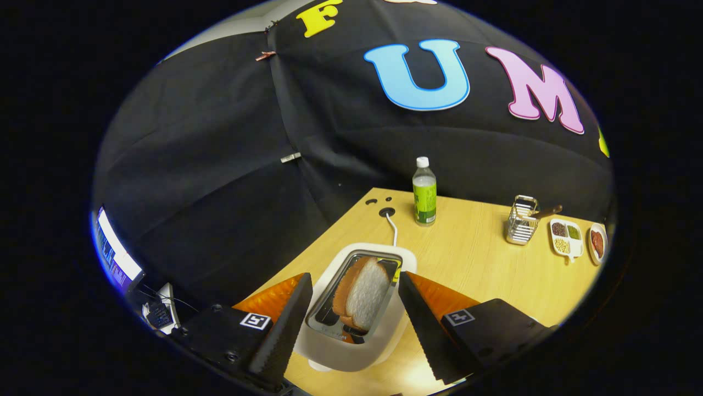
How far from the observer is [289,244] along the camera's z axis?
2.741ft

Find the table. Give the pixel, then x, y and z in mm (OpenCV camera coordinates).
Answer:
(472, 258), at (264, 139, 335)

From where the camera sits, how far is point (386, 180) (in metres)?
0.726

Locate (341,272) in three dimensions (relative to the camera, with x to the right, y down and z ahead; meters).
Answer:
(-0.020, 0.099, 0.216)

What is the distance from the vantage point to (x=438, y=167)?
22.24 inches

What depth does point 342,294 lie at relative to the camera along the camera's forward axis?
0.148 metres

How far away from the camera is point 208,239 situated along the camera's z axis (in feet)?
1.803

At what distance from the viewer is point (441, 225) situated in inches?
18.32

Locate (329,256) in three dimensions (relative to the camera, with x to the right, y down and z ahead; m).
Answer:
(-0.076, 0.161, 0.470)

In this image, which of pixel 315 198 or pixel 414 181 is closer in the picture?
pixel 414 181

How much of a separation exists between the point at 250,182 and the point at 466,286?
32.71 inches

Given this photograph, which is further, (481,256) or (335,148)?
(335,148)

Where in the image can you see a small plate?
[597, 242]

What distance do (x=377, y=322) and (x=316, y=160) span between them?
784 millimetres

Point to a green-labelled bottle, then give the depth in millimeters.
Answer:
(425, 192), 428 millimeters

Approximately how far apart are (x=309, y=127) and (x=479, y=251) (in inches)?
32.47

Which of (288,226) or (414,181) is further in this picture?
(288,226)

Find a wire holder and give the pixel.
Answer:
[522,221]

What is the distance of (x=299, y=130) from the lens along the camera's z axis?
2.411 feet

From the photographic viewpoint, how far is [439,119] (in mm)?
454

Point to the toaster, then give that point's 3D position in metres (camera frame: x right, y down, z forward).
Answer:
(356, 308), at (0.000, 0.111, 0.143)

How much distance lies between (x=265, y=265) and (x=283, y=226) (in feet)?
0.804
